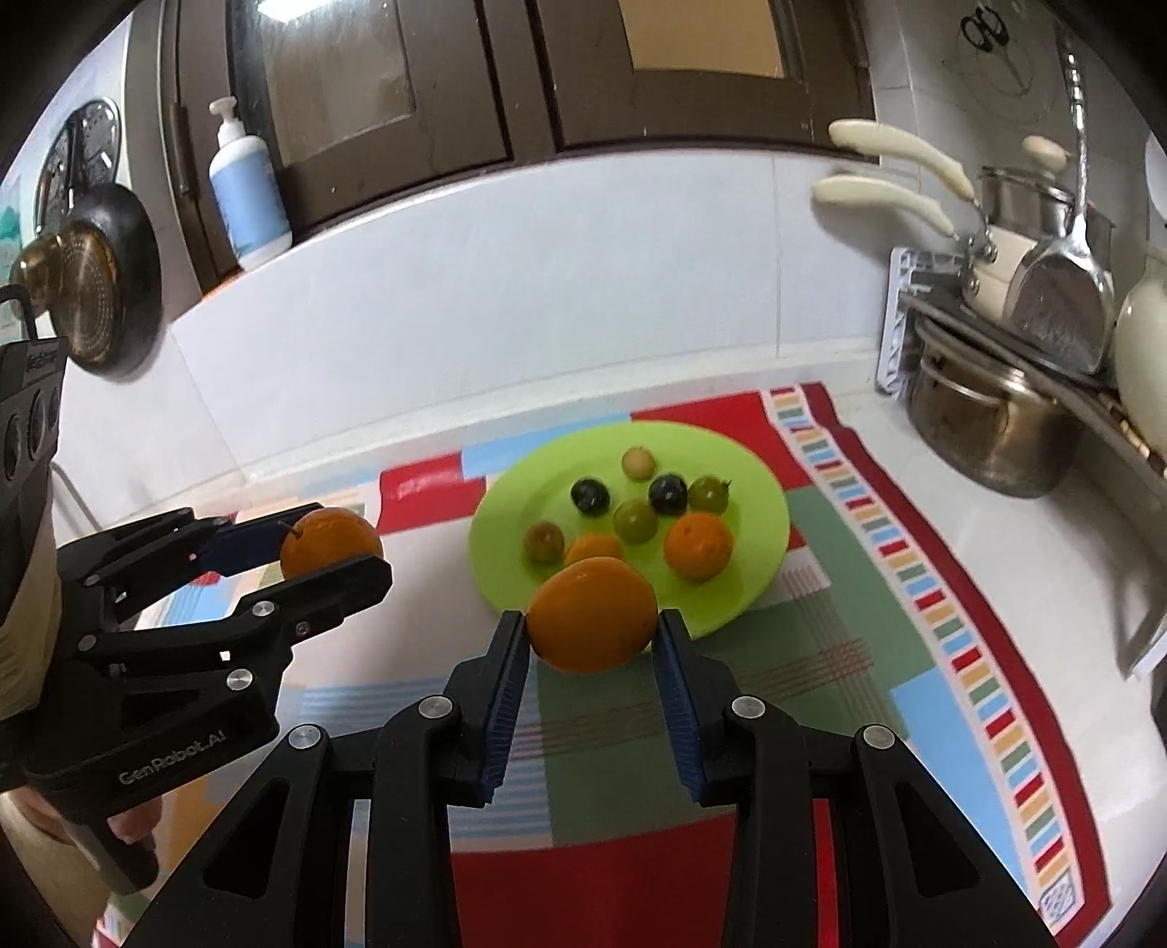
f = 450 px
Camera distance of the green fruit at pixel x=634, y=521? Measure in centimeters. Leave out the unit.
28.9
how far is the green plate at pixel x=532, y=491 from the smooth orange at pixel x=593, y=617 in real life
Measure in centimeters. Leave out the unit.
24.3
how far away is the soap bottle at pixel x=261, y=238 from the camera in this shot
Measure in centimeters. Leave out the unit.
26.2
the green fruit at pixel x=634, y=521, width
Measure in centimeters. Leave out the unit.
2.9
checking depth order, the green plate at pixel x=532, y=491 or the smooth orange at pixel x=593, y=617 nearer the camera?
smooth orange
